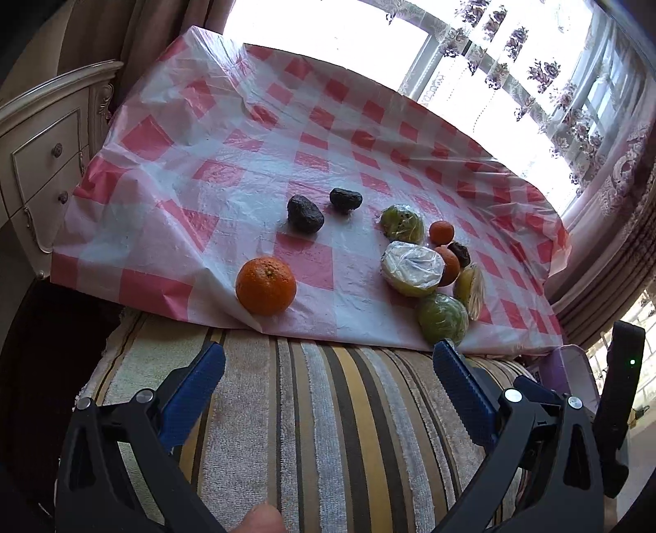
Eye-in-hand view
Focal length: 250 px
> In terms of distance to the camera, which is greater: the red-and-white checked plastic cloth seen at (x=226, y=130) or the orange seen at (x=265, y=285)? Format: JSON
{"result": "red-and-white checked plastic cloth"}
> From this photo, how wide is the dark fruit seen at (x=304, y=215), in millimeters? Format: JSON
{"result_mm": 39}
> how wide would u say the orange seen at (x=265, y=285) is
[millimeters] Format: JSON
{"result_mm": 41}
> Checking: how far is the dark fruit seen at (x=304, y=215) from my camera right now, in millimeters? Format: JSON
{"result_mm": 230}
